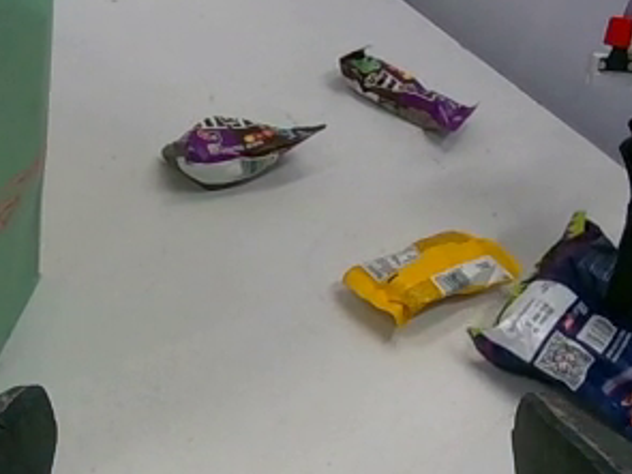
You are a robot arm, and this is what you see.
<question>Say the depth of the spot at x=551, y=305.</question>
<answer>56.7 centimeters</answer>
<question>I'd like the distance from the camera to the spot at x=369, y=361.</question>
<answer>55.2 centimeters</answer>
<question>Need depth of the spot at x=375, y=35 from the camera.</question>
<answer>88.4 centimeters</answer>
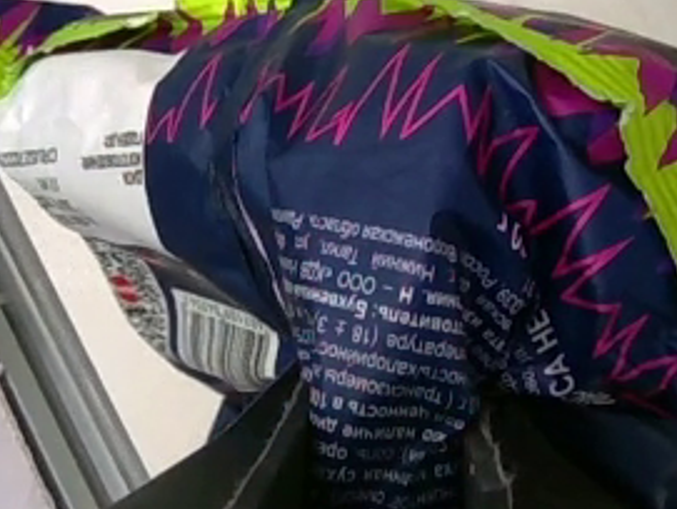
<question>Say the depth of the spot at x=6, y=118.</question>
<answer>17.7 centimeters</answer>
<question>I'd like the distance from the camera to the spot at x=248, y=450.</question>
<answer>10.6 centimeters</answer>
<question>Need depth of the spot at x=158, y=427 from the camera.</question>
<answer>31.5 centimeters</answer>
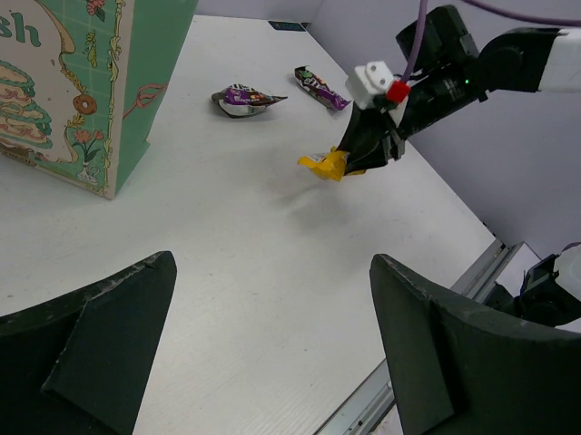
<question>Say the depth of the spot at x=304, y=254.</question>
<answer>48.9 centimeters</answer>
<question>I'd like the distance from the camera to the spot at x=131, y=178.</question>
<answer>43.5 centimeters</answer>
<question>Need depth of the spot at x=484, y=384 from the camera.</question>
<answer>6.4 centimeters</answer>
